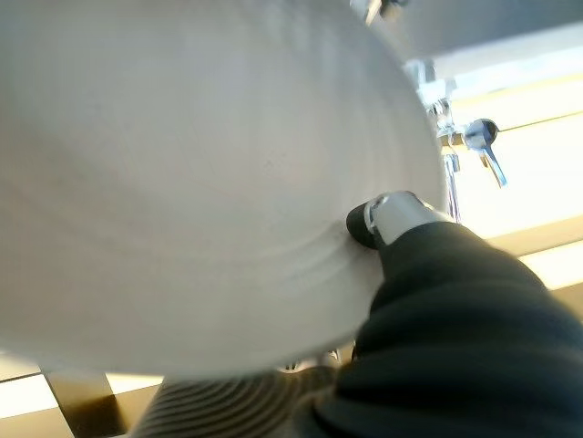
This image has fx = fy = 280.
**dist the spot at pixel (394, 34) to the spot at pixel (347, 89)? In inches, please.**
10.0

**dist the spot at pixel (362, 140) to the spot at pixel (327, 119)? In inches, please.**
0.8

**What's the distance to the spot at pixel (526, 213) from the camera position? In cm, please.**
53.8

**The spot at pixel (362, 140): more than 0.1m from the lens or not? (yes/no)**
Yes.

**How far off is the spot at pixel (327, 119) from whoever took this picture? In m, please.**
0.135

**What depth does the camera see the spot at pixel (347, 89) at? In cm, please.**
13.7

